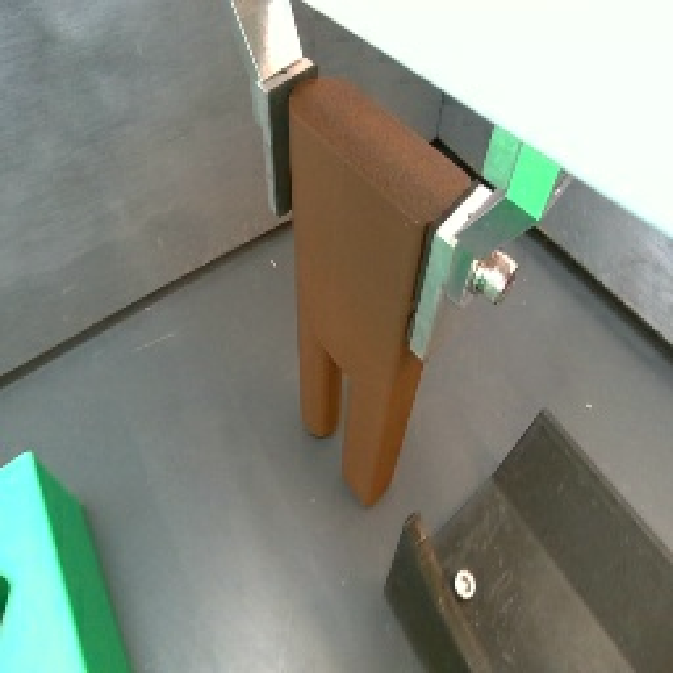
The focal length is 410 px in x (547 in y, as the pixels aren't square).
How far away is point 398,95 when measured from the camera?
362 millimetres

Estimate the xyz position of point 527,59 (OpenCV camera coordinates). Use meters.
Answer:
(0.032, -0.034, 0.066)

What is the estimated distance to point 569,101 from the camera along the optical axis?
6.4cm

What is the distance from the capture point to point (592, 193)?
0.302 metres

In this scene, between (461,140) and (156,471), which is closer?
(156,471)

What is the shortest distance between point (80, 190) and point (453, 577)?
0.941 ft

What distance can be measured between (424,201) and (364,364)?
63 mm

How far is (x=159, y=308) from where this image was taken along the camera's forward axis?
0.297 metres

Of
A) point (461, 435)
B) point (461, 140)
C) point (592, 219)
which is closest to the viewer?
point (461, 435)

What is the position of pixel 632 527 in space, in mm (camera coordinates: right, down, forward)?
(140, 65, 188)

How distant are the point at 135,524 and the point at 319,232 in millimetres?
164

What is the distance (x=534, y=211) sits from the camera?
92 mm

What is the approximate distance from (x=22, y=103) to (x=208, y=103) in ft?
0.375

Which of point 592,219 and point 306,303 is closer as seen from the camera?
point 306,303

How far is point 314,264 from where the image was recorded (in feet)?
0.536

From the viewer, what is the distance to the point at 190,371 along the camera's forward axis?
0.891ft

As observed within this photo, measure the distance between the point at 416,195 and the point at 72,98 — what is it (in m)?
0.258

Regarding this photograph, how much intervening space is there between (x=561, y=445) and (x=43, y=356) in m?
0.315

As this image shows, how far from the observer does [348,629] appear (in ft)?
0.655

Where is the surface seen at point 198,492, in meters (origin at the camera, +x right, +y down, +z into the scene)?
(-0.074, 0.065, 0.233)

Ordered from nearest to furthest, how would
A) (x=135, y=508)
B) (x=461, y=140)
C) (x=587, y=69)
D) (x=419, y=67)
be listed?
(x=587, y=69) < (x=419, y=67) < (x=135, y=508) < (x=461, y=140)

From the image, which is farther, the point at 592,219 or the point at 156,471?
the point at 592,219

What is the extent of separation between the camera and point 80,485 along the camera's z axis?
9.23 inches
